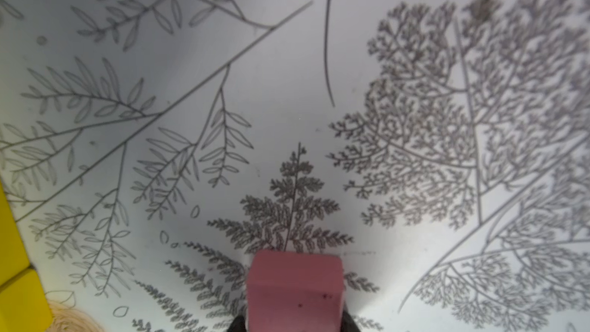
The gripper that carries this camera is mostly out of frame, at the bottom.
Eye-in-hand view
The straight-line distance between the gripper tips and the light pink block at (x=295, y=284) is 1.2 in.
